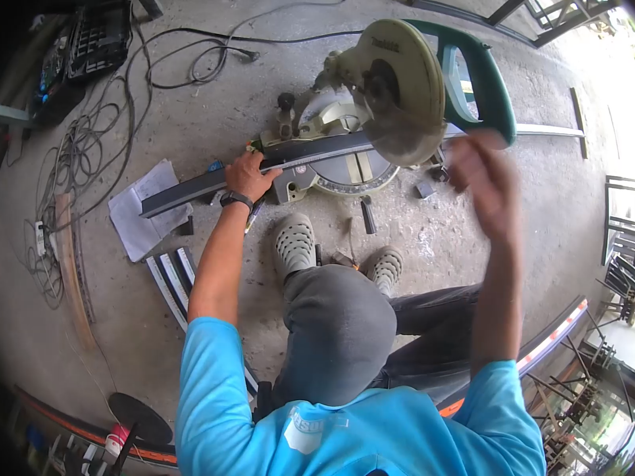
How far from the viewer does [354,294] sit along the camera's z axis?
24.7cm

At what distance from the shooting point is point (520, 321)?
0.242 m

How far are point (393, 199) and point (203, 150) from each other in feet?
1.957

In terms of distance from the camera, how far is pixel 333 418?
24.0 cm

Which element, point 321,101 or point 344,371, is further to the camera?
point 321,101

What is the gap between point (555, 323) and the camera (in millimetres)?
1123

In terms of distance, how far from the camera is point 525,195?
80.6 cm

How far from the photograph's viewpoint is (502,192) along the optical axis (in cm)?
18.7

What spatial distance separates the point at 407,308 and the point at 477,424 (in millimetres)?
399

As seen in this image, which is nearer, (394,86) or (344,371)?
(344,371)

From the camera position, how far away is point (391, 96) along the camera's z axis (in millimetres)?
315

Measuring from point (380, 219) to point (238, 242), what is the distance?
45.9cm

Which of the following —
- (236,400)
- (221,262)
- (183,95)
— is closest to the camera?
(236,400)

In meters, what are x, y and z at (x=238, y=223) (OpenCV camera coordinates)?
(-0.150, -0.028, 0.448)

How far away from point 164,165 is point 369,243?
2.211ft

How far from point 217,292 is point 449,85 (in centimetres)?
48.6

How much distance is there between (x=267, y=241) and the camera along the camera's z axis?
0.689m

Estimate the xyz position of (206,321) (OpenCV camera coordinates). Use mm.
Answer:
(-152, 111, 293)

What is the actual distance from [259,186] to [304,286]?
29.3 cm

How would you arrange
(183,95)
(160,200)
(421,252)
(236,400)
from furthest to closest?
(421,252) > (183,95) > (160,200) > (236,400)

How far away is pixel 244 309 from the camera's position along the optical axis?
0.712 m

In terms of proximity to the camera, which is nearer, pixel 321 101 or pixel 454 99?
pixel 454 99

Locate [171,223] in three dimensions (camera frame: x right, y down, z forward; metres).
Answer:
(-0.428, -0.044, 0.623)
